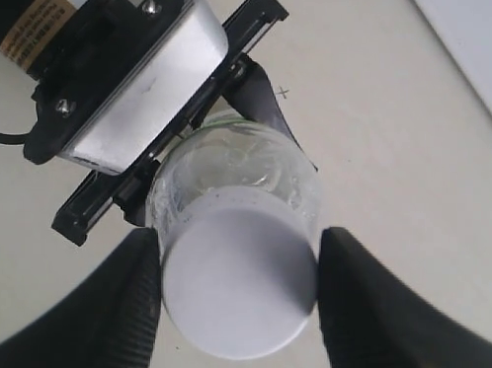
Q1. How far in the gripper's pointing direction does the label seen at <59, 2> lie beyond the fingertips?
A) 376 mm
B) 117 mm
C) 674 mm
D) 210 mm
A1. B

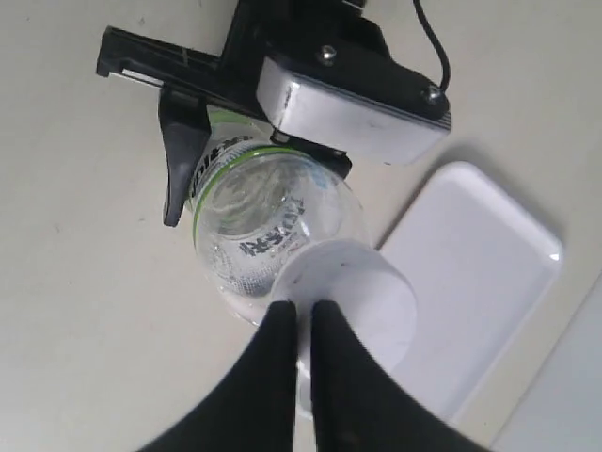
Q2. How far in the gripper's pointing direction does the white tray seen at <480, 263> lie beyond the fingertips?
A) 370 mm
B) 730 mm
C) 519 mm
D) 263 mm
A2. D

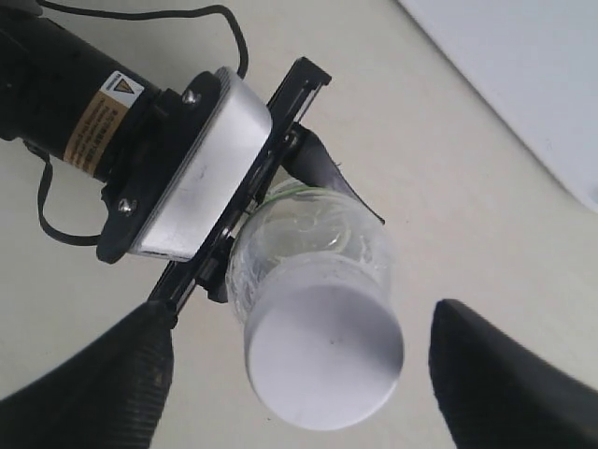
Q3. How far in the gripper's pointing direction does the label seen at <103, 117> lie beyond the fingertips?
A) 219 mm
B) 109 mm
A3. B

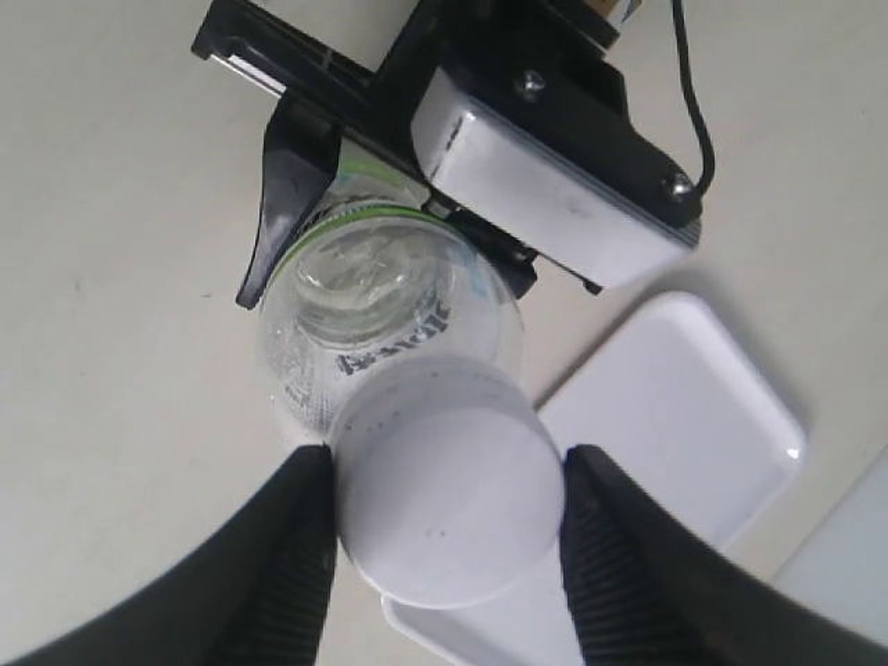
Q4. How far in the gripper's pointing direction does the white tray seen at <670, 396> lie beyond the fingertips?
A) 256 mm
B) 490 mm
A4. A

